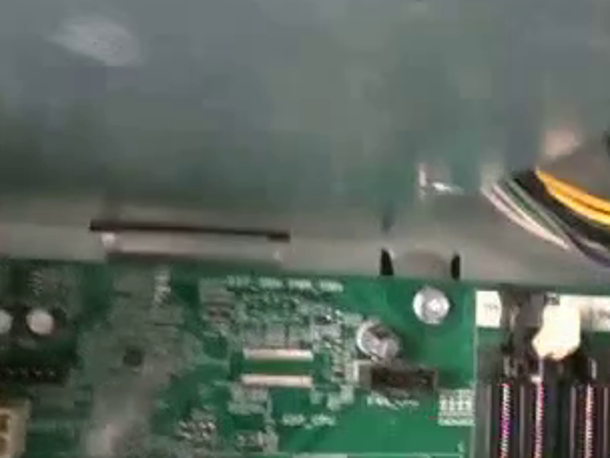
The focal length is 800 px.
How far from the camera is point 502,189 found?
0.570 feet

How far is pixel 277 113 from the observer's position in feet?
0.261

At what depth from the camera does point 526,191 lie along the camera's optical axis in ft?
0.554

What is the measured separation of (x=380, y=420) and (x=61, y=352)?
0.070 metres

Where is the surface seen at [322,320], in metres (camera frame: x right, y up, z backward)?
(0.004, -0.020, -0.176)

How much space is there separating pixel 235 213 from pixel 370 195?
39 mm

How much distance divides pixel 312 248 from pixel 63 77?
0.383ft

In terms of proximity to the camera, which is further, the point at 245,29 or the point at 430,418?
the point at 430,418

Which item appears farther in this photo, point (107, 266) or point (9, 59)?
point (107, 266)

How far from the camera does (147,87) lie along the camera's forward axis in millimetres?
73

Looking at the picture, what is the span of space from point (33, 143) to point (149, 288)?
0.248 ft

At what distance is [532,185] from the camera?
0.554ft

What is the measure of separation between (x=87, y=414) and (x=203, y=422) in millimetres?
24

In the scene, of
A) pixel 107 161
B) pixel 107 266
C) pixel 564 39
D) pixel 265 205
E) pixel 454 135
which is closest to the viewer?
pixel 564 39

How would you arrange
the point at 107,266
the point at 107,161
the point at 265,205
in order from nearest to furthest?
the point at 107,161, the point at 265,205, the point at 107,266

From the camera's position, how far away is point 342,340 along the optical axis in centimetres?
17.7

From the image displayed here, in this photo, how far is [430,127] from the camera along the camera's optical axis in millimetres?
81

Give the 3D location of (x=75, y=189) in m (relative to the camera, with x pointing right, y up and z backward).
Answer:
(-0.038, 0.006, -0.136)

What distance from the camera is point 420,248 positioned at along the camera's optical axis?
190mm

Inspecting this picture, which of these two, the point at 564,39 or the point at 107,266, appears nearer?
the point at 564,39

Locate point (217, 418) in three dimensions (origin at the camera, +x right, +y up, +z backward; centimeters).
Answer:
(-1.9, -4.1, -17.1)

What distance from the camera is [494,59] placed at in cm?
6.0

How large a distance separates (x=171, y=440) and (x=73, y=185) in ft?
0.214
